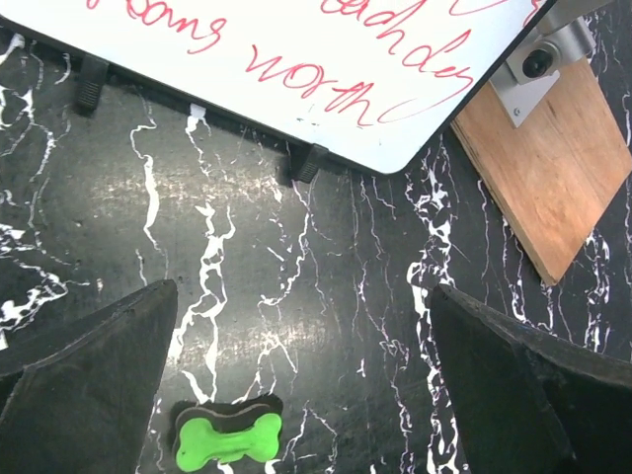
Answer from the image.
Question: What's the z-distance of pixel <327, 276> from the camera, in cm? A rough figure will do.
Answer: About 35 centimetres

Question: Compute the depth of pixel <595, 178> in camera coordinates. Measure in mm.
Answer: About 511 millimetres

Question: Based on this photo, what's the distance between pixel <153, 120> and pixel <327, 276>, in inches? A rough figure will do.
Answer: About 7 inches

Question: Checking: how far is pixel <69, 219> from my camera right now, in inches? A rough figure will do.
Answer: About 10 inches

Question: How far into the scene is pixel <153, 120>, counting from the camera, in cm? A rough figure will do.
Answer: About 29 centimetres

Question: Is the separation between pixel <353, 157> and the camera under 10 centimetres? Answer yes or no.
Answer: No

